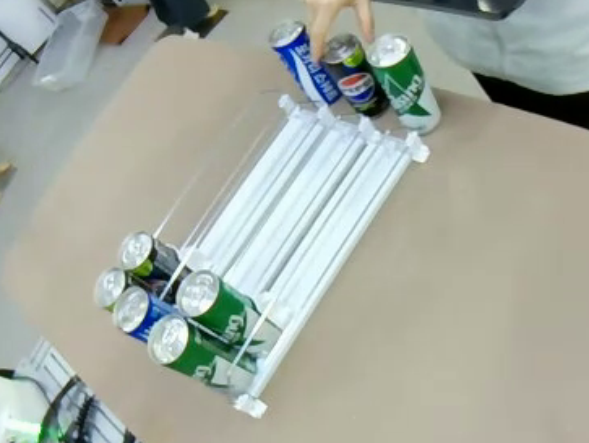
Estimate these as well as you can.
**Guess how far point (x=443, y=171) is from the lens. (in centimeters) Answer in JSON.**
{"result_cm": 71.0}

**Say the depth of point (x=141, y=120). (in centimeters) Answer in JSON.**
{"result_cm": 111.4}

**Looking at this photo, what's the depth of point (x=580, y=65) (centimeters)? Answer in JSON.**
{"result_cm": 81.4}

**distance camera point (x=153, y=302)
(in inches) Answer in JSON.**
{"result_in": 23.4}

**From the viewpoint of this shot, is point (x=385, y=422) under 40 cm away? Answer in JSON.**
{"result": false}

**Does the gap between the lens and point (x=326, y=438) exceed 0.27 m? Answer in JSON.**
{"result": true}

